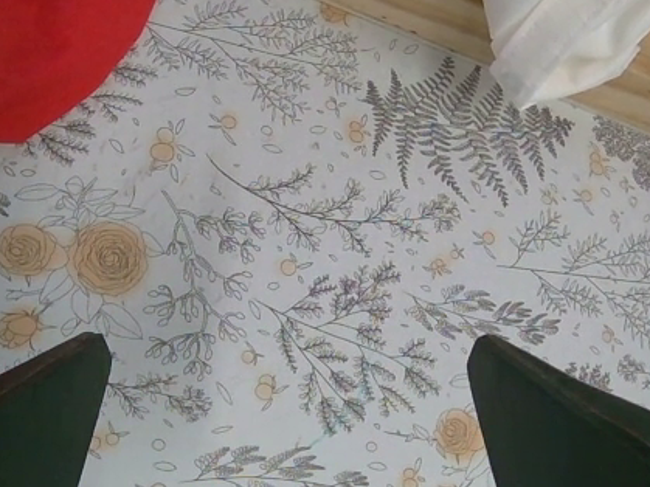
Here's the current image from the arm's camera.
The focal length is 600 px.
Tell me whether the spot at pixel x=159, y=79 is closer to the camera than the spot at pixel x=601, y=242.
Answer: yep
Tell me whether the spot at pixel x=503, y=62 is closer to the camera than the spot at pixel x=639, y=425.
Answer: nope
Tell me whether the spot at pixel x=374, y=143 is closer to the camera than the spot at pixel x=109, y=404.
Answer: nope
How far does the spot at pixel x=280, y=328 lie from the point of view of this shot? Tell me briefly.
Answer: About 33.1 centimeters.
